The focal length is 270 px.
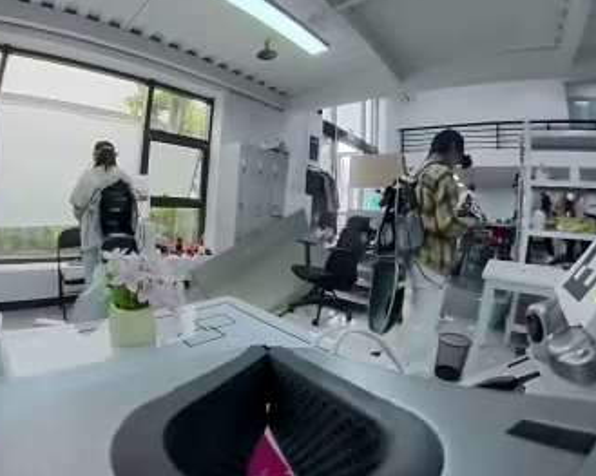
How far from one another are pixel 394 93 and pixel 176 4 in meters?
2.66

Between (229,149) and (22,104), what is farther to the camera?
(229,149)

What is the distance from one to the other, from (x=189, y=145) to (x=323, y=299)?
8.413 ft

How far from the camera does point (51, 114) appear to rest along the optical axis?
1960 mm

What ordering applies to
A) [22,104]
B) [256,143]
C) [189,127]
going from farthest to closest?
[256,143]
[189,127]
[22,104]

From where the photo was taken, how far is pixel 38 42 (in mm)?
1522

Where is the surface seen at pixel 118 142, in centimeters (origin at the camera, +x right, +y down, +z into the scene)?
(-203.1, -107.8, 259.0)

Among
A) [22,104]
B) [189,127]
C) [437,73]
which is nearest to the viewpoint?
[22,104]

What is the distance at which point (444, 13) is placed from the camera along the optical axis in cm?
184.3

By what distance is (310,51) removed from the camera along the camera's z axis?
2138 millimetres

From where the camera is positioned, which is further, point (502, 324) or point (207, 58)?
point (207, 58)

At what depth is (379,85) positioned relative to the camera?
3186 mm

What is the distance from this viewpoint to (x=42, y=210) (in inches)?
81.49

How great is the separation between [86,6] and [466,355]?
425.6cm

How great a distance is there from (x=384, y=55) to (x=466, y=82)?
1013mm

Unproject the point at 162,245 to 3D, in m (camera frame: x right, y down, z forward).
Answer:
(-1.619, 0.108, 3.028)

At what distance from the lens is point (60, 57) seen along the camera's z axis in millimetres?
1844

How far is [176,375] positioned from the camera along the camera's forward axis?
444 mm

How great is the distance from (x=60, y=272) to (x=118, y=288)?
7.583 feet

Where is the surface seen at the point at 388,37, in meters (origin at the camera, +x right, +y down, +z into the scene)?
(0.982, -2.017, 2.334)

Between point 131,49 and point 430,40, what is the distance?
3.15 m

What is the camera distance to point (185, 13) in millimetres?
1927

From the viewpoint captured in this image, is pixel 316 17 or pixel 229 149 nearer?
pixel 316 17
